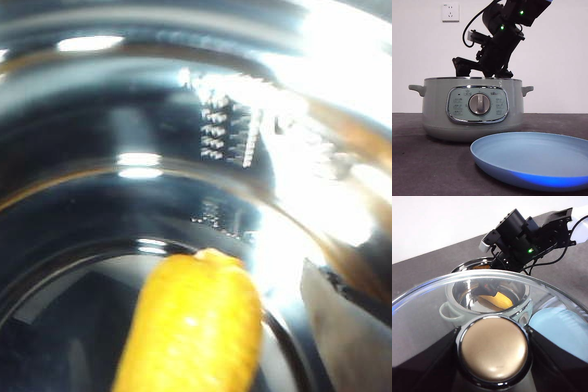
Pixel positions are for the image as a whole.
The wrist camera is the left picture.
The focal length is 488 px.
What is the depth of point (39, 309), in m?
0.205
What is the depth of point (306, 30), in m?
0.128
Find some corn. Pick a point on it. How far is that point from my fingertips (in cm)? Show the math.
Where the fingertips would meet: pixel (137, 279), depth ≈ 13.4 cm
Corn: pixel (186, 343), depth ≈ 13.8 cm
Ahead = object depth − fingertip depth = 13.8 − 13.4 = 0.4 cm
Right of the fingertips ≈ 1.4 cm
Down from the fingertips ≈ 1.9 cm
Distance = √(ahead² + right² + down²) = √(0.4² + 1.4² + 1.9²) = 2.4 cm
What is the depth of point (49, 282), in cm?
20.8
